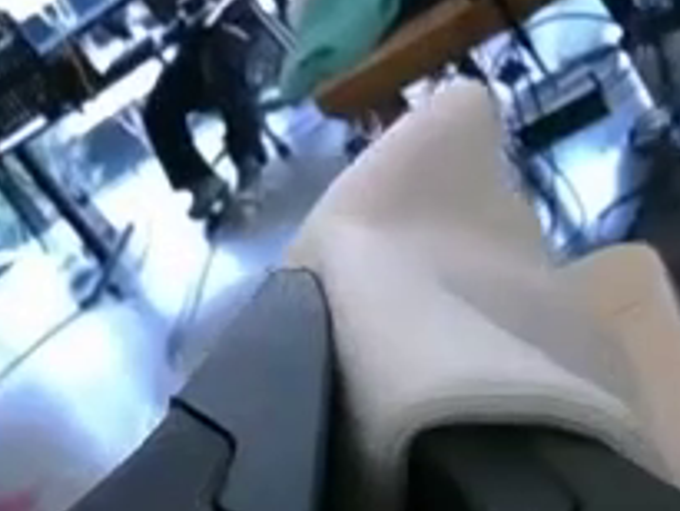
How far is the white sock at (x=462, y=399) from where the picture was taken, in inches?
Looks like 3.1 inches.

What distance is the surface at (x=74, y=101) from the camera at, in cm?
Estimated at 419.6 centimetres.

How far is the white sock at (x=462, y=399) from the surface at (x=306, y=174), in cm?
Best guess: 397.6 centimetres.

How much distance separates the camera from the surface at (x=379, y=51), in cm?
The surface at (x=379, y=51) sits about 183.4 centimetres away.

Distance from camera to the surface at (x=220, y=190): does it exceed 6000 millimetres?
No

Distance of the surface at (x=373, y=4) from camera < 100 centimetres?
No

